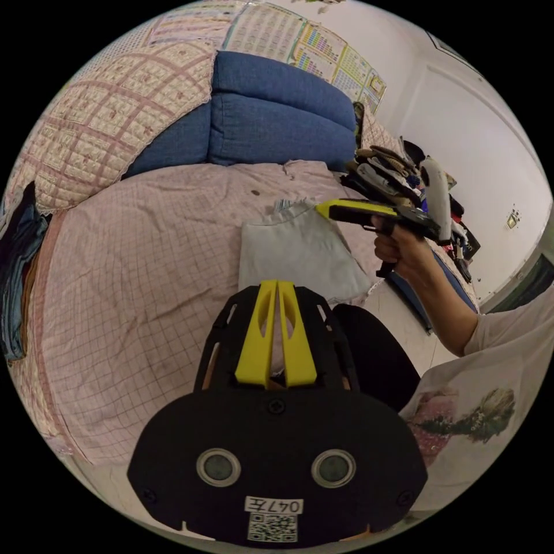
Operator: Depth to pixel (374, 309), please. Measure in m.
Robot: Close to 2.949 meters.
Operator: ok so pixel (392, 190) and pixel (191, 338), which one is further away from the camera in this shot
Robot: It's pixel (392, 190).
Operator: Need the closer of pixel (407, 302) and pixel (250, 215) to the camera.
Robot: Pixel (250, 215) is nearer the lens.
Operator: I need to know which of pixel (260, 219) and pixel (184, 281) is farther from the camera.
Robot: The more distant is pixel (260, 219).
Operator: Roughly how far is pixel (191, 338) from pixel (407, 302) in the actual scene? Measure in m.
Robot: Just about 4.690 meters.
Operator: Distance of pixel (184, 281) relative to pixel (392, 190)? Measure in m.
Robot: It comes to 2.360 meters.
